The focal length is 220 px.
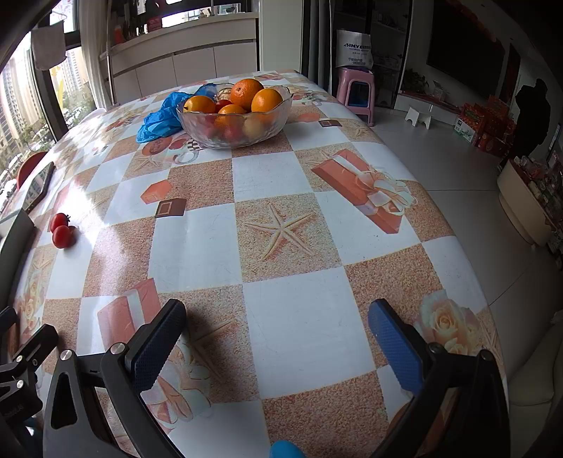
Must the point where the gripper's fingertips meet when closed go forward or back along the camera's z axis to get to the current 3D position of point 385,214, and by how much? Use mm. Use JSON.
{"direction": "forward", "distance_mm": 21}

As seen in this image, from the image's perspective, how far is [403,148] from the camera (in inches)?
51.19

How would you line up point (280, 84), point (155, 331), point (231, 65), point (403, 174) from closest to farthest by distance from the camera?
point (155, 331), point (403, 174), point (280, 84), point (231, 65)

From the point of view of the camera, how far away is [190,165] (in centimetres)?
19.4

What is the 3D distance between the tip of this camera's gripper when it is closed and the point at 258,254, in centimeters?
3.1

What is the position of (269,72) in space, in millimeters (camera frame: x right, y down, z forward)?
(-19, -451, 452)

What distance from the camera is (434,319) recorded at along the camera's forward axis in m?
0.102

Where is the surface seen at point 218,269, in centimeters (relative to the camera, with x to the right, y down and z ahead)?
(-3.5, 1.8, 12.8)

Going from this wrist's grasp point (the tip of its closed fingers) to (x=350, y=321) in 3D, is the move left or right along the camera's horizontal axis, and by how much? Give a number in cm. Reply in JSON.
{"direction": "right", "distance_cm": 4.0}

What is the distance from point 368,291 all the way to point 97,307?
0.180 metres

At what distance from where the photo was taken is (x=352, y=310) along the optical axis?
11.3 cm

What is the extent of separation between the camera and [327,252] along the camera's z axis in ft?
0.443

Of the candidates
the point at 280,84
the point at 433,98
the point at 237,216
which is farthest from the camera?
the point at 433,98

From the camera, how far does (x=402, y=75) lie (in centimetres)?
135.3

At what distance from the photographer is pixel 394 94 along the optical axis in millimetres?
1542

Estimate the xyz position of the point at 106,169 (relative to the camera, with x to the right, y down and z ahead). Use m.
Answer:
(-0.218, -0.091, 0.204)

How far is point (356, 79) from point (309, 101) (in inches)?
54.82

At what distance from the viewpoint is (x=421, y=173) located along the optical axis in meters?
1.131

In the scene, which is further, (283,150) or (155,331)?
(283,150)

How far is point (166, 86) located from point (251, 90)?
4.928 ft

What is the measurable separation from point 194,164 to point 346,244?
6.29 inches

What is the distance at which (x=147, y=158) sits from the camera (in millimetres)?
209

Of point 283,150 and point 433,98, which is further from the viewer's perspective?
point 433,98

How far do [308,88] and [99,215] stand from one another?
39.6 cm

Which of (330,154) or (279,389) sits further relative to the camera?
(330,154)

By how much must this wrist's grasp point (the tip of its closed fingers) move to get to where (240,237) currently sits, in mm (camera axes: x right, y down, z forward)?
(-25, -39, 13)
